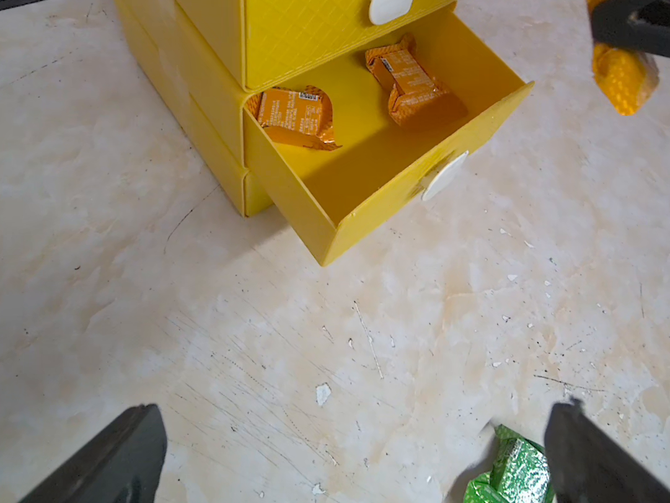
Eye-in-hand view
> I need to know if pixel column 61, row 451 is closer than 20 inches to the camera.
yep
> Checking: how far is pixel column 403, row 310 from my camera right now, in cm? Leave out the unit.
35.6
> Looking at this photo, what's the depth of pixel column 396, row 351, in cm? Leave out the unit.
34.3
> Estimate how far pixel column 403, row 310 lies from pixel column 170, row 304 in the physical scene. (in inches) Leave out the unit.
7.2
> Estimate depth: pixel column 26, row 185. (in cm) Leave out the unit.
33.0
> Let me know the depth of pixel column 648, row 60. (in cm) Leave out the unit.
18.2
